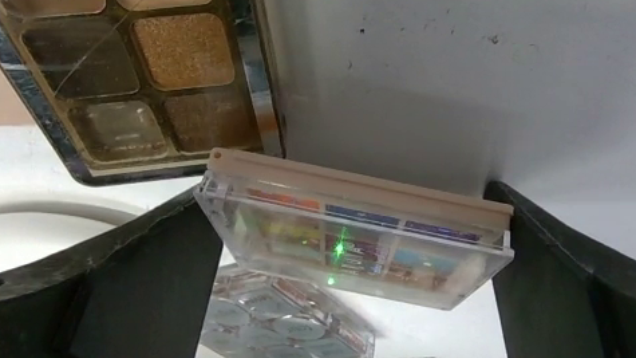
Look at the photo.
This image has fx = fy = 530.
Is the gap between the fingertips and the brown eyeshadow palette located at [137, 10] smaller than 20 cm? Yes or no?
Yes
